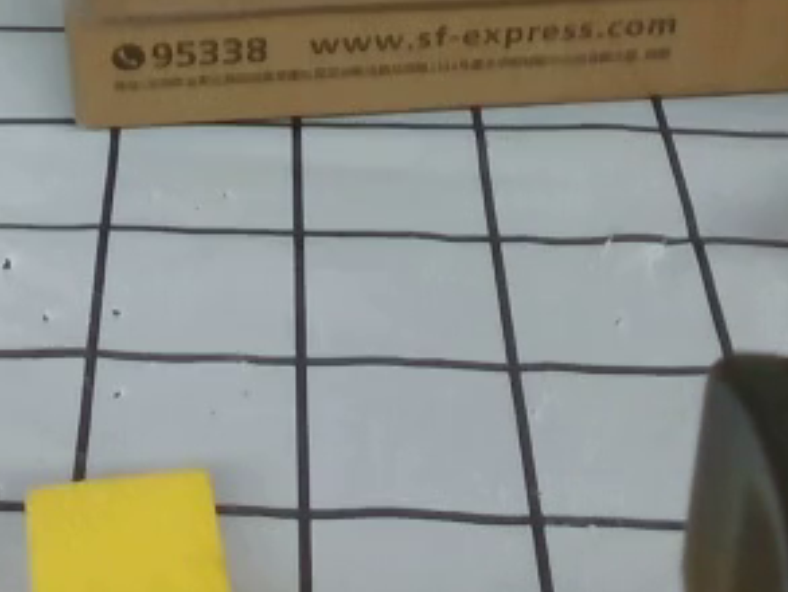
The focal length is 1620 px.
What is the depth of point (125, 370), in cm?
36.9
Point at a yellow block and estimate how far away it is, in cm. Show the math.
Location: (127, 577)
Edges: (28, 586), (229, 575)
Apparent span = √((229 - 28)² + (586 - 575)²) = 201 px
True span ≈ 3.6 cm
Distance from the camera = focal length × true span / apparent span = 1620 × 3.6 / 201 = 29.0 cm
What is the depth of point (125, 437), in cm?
35.6
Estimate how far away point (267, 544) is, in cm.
33.4
